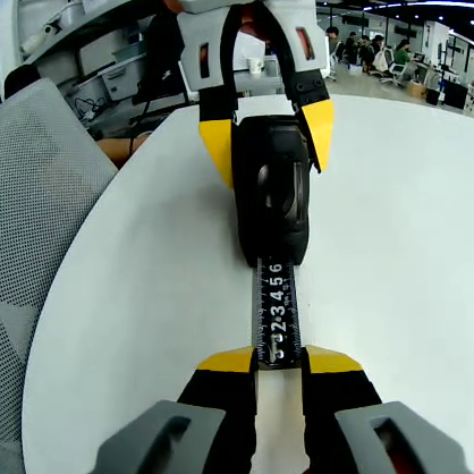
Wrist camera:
Query: Can you estimate how wide the tape measure at (276, 294) actually is? (Unit: inches) Format: JSON
Result: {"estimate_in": 1}
Query: What is the distance between the camera and the tape measure at (276, 294)? (Unit: inches) Format: JSON
Result: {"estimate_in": 5}
